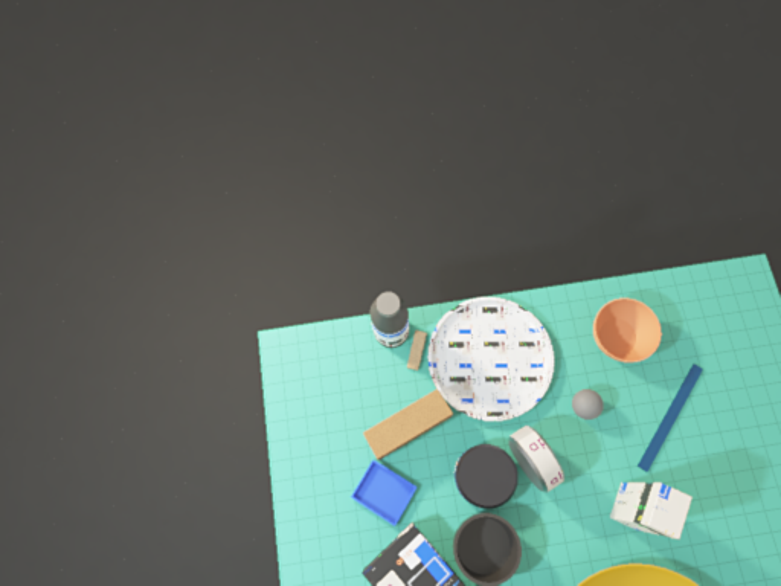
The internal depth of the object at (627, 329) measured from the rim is 4.3 cm.
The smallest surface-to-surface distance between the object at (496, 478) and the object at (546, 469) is 0.8 cm.
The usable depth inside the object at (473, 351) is 1.4 cm.
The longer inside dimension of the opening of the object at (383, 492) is 6.7 cm.
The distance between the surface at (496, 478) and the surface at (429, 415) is 12.3 cm.
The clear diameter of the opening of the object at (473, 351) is 17.4 cm.
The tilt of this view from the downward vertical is 17 deg.
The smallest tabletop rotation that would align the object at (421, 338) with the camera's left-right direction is 76 deg.
